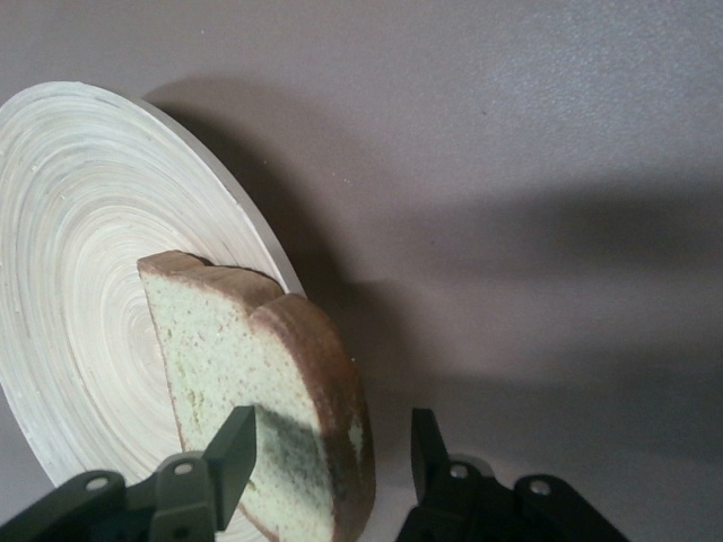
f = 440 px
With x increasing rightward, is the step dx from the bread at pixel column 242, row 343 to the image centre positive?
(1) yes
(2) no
(1)
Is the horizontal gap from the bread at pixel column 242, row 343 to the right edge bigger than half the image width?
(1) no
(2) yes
(2)
